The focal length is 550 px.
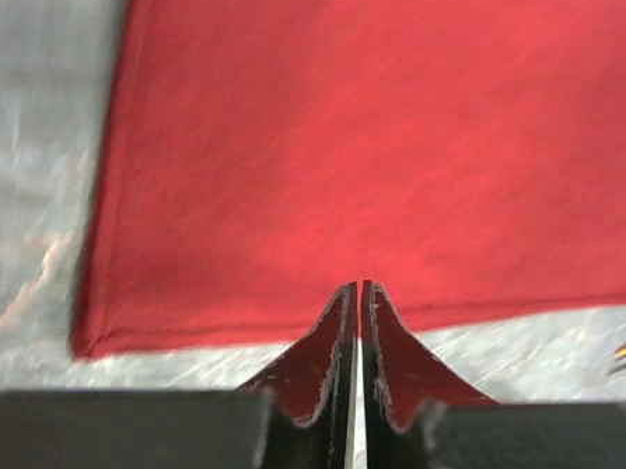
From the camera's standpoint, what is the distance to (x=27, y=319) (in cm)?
21.4

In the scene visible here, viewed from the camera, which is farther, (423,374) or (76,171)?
(76,171)

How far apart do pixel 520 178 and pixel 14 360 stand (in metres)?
0.283

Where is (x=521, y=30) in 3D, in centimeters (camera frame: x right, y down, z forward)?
(11.4, -11.2, 28.9)

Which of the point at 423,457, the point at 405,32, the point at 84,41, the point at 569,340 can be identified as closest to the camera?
the point at 423,457

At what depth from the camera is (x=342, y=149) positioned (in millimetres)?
258

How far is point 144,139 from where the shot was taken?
0.690 feet

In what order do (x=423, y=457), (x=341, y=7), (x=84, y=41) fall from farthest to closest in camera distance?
(x=341, y=7) > (x=84, y=41) > (x=423, y=457)

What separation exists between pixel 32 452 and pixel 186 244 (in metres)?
0.204

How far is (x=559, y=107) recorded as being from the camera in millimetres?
331

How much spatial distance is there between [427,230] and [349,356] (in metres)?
0.216

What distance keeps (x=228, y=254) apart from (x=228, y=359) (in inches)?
2.20

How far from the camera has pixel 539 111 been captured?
32.2cm

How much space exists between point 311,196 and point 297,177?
13mm

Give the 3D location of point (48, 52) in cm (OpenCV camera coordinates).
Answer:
(-8.6, -5.9, 18.5)

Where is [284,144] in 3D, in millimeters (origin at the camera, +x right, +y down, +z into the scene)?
(-12, -39, 242)

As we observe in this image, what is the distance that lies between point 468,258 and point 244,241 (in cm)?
15.4

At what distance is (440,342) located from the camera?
0.354m

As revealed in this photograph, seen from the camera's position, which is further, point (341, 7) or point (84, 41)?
point (341, 7)

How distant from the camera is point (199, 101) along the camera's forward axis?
216 mm

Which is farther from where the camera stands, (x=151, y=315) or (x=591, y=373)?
(x=591, y=373)

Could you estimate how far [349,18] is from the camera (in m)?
0.234

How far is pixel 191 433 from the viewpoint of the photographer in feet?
0.113
